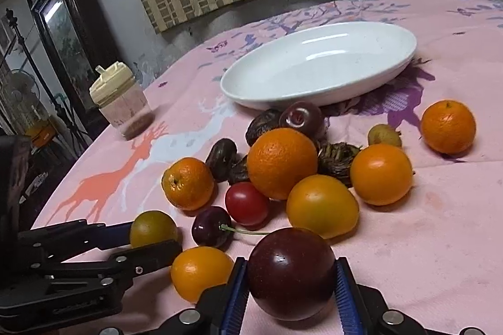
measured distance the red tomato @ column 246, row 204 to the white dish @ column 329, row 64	25.9 centimetres
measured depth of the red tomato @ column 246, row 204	17.8 centimetres
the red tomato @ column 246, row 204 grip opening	3.2 centimetres
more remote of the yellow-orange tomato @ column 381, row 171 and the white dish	the white dish
